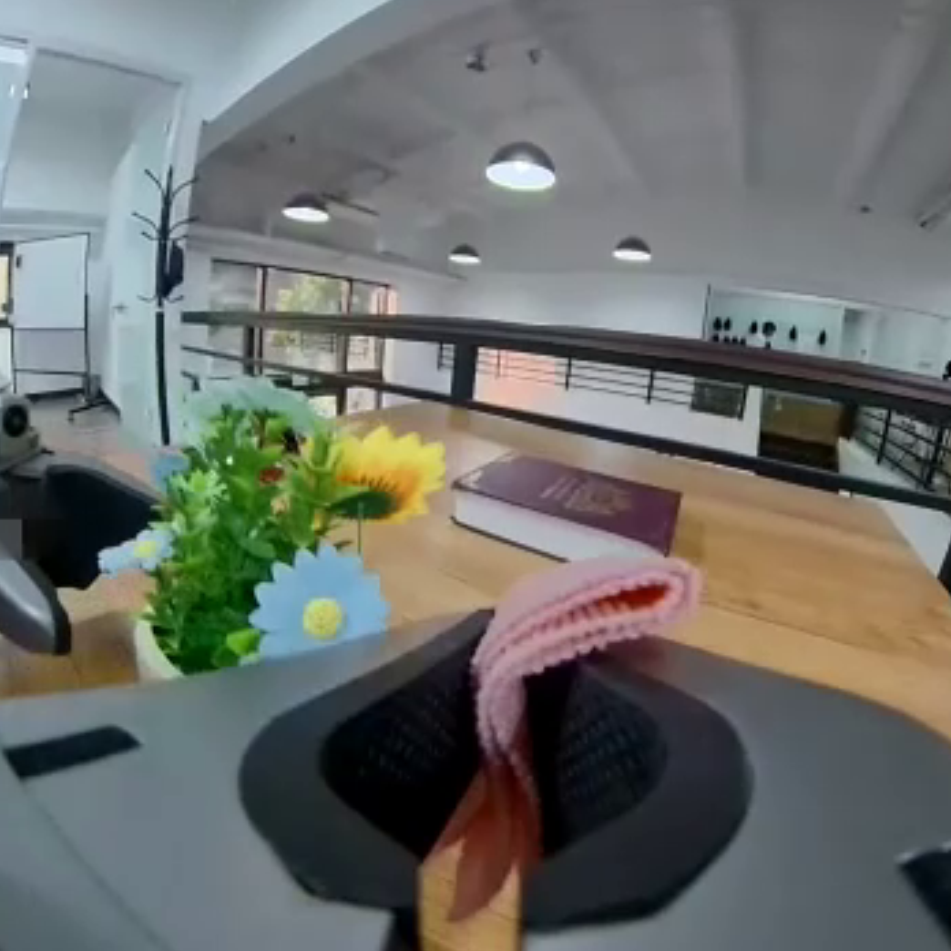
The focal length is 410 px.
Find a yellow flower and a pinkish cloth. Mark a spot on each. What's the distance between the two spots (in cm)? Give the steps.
Yellow flower: pixel (392, 468), depth ≈ 19.3 cm
Pinkish cloth: pixel (561, 613), depth ≈ 7.6 cm
Gap in the image plane ≈ 6.8 cm
Depth gap = 19.3 - 7.6 = 11.7 cm
Distance = √(gap in the image plane² + depth gap²) = √(6.8² + 11.7²) = 13.5 cm
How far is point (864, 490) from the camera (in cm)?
67.8
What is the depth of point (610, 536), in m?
0.354
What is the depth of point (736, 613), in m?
0.307
